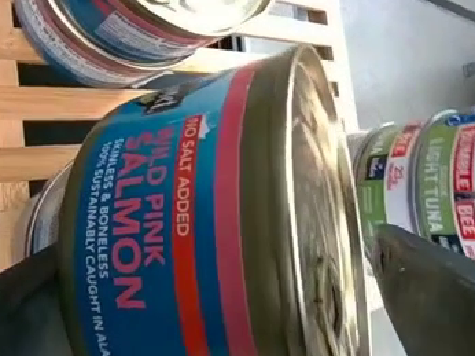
### For alignment with the blue pink salmon can located at (179, 252), what lateral step should the arm take (meters)? Answer in JSON. Use signs: + is left.
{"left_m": 0.015}

### Camera distance of the blue pink salmon can located at (179, 252) (meters)? Answer in JSON.
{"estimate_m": 0.072}

